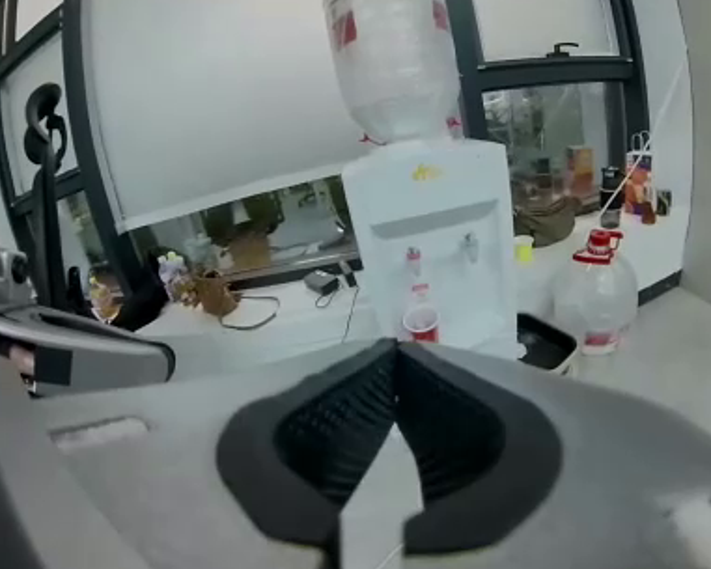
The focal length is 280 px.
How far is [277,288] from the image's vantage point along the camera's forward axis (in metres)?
1.194

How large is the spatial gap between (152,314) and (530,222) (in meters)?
1.652

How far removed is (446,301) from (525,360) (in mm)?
476

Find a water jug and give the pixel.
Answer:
(596, 290)

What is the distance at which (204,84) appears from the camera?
35.22 inches

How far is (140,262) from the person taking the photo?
1.314 meters

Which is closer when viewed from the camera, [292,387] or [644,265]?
[292,387]

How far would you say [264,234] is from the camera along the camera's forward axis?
4.265 ft

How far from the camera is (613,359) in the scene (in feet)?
2.386

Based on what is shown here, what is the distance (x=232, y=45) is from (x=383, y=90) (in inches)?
34.84

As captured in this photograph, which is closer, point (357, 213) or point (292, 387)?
point (292, 387)

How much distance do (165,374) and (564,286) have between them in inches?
37.22

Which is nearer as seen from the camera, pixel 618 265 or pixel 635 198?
pixel 618 265

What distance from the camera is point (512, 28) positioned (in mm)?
714

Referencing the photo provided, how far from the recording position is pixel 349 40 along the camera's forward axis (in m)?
0.389

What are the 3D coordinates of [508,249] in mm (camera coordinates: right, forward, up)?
(302, 511, 59)

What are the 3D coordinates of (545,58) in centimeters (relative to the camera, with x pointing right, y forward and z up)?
(77.1, 73.7, 87.4)

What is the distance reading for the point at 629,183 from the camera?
0.833 m
